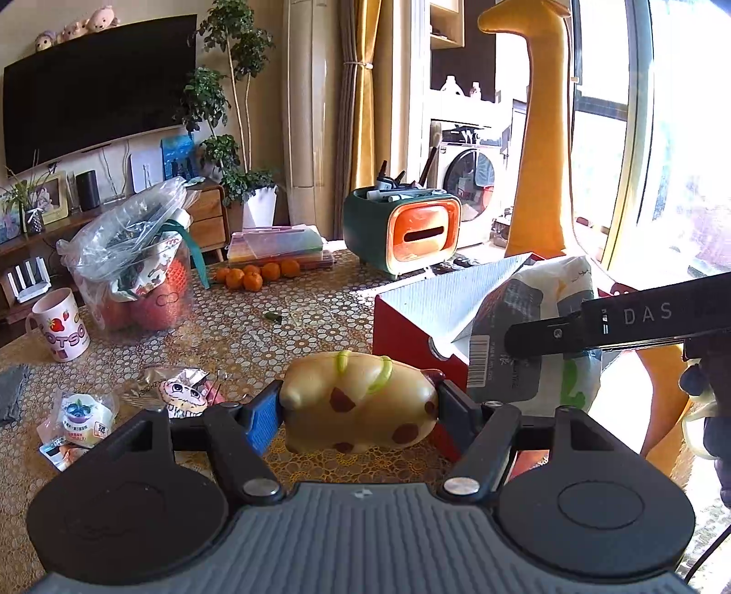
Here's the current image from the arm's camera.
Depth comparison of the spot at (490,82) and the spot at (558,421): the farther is the spot at (490,82).
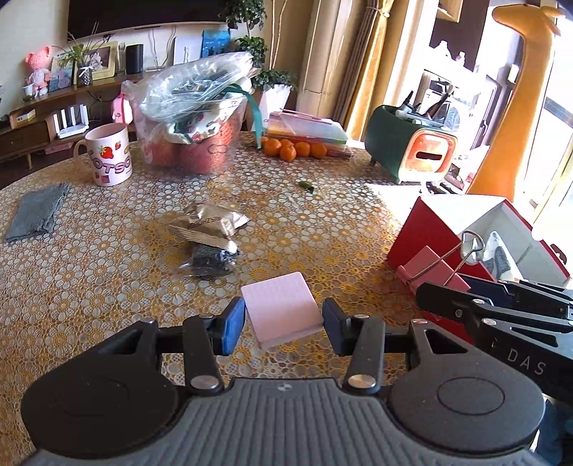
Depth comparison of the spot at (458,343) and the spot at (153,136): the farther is the spot at (153,136).
